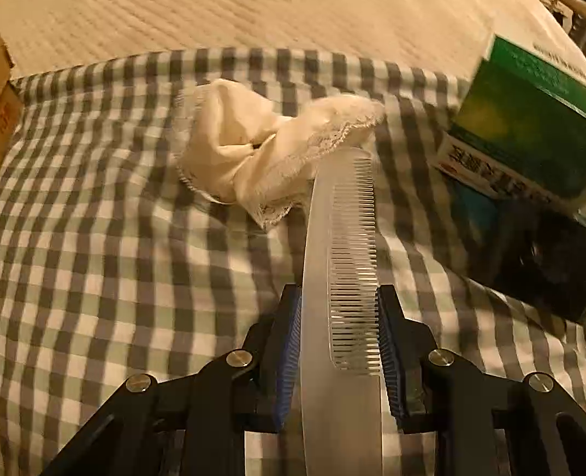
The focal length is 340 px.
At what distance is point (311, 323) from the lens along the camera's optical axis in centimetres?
11.3

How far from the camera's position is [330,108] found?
0.460ft

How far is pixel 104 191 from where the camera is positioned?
165 millimetres

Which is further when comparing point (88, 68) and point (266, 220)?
point (88, 68)

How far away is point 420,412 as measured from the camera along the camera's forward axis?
0.064 m

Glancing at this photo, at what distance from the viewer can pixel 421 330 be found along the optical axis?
0.088 metres

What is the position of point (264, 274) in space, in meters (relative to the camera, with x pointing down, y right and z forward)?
(0.016, -0.013, 0.147)

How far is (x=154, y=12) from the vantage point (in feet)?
0.761

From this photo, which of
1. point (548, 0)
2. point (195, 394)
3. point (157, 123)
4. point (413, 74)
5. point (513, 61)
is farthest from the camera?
point (548, 0)

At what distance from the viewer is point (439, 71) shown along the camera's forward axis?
22.2 cm

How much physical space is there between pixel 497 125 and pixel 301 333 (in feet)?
0.452

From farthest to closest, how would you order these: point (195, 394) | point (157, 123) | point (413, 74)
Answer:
point (413, 74) → point (157, 123) → point (195, 394)

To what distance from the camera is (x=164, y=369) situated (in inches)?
4.79

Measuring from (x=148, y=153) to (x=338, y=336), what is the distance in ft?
0.474

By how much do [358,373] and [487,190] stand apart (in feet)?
0.438

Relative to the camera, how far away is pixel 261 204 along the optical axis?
0.499ft

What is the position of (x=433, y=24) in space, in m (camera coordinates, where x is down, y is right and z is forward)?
(-0.201, 0.128, 0.250)

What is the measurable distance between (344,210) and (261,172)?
4.0cm

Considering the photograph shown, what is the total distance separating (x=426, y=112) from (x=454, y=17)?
0.168 meters

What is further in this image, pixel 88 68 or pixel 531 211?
pixel 88 68

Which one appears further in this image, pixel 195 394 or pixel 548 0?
pixel 548 0

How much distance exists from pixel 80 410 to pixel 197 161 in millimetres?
126

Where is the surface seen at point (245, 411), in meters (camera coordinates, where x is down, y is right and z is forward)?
(0.038, -0.011, 0.067)
